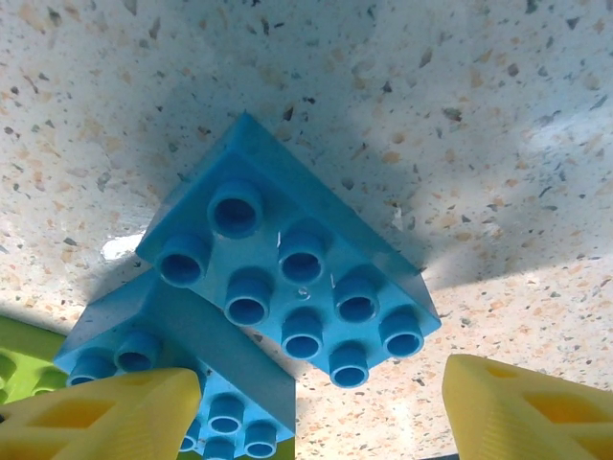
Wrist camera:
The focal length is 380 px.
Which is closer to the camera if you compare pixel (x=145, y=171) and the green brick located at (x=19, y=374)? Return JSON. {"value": "pixel (x=145, y=171)"}
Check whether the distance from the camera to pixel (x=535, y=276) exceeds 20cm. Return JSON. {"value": false}
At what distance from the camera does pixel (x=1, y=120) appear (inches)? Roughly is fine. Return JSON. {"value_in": 3}
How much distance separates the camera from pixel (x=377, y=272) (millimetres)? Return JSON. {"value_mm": 81}
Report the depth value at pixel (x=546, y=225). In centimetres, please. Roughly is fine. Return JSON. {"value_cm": 10}
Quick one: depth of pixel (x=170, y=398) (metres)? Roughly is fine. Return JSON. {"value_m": 0.08}
